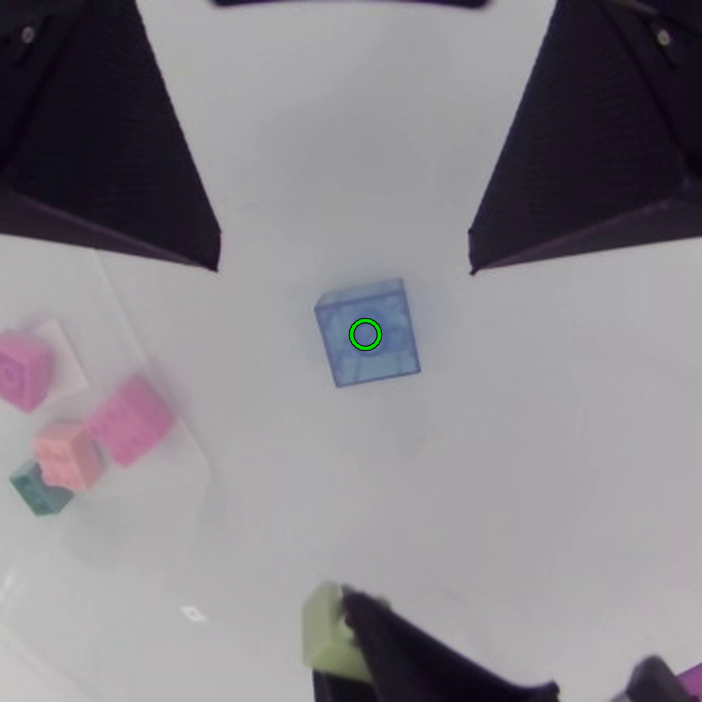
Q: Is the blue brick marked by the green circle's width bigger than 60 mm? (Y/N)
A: N
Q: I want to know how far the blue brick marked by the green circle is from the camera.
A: around 155 mm
